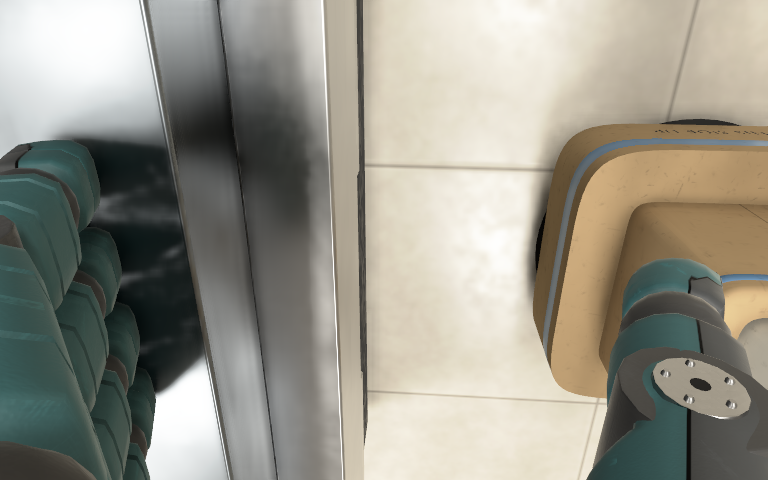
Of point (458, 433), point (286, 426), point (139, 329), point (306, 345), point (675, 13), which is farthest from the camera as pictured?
point (458, 433)

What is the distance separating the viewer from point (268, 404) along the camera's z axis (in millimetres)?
264

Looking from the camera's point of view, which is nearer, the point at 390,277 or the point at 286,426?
the point at 286,426

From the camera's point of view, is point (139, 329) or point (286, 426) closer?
point (139, 329)

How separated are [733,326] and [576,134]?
474mm

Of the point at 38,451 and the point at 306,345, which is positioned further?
the point at 306,345

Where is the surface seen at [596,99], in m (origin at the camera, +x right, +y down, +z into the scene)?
(0.398, -0.263, 0.950)

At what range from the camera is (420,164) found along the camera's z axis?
1029 mm

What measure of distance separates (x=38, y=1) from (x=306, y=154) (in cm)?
9.6

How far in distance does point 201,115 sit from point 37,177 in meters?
0.066

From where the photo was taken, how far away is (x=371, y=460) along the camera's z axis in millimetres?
1408

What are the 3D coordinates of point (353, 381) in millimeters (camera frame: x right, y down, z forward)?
(-18, 86, 307)

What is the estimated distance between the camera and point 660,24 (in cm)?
88.8

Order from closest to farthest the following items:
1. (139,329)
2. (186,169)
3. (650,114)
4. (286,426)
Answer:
(186,169), (139,329), (286,426), (650,114)

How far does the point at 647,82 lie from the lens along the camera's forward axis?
3.054 ft

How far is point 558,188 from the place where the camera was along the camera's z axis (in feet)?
3.135

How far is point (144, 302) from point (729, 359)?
0.177 m

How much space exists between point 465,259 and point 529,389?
1.321ft

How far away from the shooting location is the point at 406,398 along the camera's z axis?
4.270 feet

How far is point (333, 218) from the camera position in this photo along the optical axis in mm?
215

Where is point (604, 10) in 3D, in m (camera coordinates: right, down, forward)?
(0.384, -0.400, 0.885)

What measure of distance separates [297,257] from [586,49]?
0.872m

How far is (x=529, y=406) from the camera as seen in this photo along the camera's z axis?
1284 millimetres
